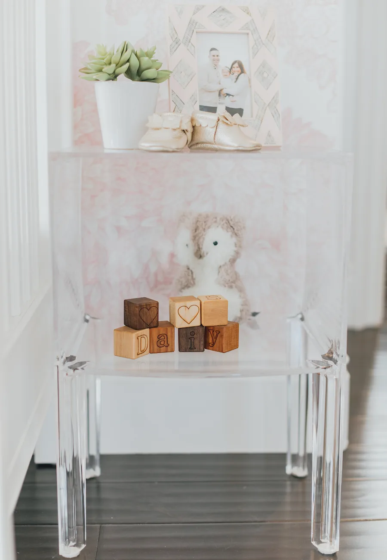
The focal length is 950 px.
What's the grasp width for the wooden alphabet block near column 131, row 342? Reply in plain English.
That'd be about 0.04 metres.
the white ceramic planter pot near column 124, row 111 how wide
Reply in plain English.
Just about 0.10 metres.
Does the family photograph near column 223, row 74 have a width larger than 0.1 metres? (Y/N)
N
Estimate the stuffed animal toy near column 213, row 260's real width, not how big it looks in the image. Reply in plain English.
The stuffed animal toy near column 213, row 260: about 0.11 metres.
